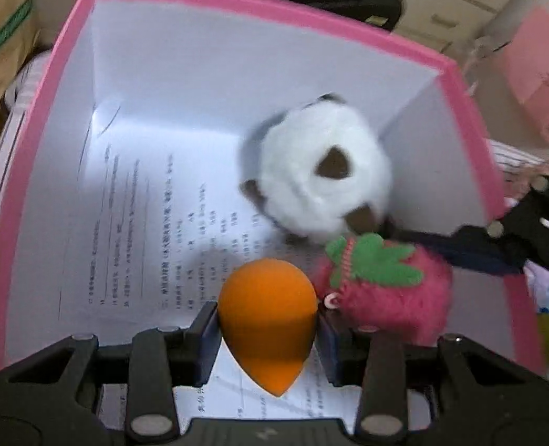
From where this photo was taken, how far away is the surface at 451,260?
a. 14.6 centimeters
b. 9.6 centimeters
a
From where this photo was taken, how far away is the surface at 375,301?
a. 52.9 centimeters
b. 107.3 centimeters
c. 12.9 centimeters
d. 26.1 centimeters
c
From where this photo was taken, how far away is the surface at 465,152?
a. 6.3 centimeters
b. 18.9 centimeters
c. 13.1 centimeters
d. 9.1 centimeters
b
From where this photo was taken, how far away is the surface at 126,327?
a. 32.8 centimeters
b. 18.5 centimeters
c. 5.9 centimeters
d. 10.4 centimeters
b
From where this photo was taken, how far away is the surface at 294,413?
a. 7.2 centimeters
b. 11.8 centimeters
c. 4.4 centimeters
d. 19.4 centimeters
d
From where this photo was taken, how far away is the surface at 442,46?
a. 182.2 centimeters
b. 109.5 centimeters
b
